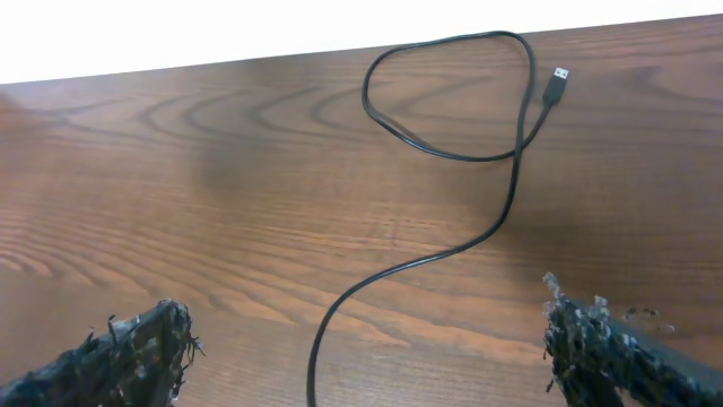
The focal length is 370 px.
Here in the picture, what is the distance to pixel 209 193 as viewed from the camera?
439 millimetres

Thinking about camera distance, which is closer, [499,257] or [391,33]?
[499,257]

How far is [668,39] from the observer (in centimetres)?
35.5

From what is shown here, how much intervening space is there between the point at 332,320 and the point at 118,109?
51.2 cm

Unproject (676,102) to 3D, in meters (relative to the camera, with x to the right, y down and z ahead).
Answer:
(0.284, -0.089, 0.324)

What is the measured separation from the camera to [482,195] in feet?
1.108

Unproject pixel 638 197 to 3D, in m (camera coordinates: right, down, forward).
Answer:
(0.230, -0.004, 0.297)

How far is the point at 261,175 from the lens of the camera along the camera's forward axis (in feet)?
1.404

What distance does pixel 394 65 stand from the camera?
0.447 meters

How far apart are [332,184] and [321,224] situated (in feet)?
0.152

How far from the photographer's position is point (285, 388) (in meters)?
0.310

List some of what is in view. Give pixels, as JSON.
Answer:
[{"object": "black cable", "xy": [451, 251]}]

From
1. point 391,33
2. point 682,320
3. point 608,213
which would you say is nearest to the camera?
point 682,320

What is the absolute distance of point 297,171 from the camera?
415 millimetres

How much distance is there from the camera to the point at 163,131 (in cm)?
52.1

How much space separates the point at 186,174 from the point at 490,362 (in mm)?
402

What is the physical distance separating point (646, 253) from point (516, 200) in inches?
3.99

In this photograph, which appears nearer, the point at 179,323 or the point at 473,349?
the point at 179,323
